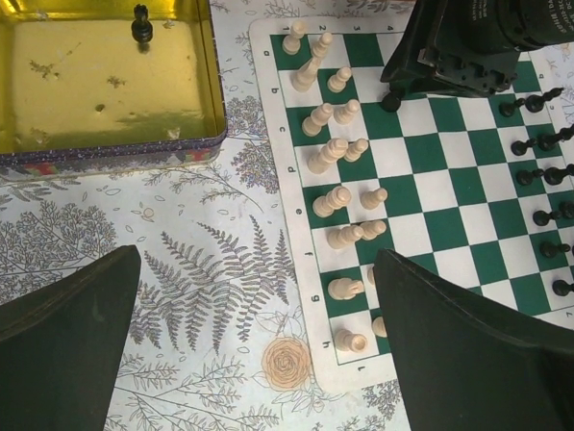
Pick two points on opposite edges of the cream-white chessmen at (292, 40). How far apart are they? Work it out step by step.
Physical span ~ 3.1 cm
Edges: (287, 53), (302, 21)
Span in pixels = sqrt((302 - 287)**2 + (53 - 21)**2) = 35 px
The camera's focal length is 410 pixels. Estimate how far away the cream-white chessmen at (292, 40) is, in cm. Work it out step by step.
Distance from the camera = focal length * physical span / span in pixels = 410 * 3.1 / 35 = 36.3 cm
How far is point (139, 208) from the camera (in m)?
0.323
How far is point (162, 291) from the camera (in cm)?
31.3
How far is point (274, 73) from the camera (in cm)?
37.5
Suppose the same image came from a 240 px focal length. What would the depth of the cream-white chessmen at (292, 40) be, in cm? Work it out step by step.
Distance from the camera = focal length * physical span / span in pixels = 240 * 3.1 / 35 = 21.3 cm
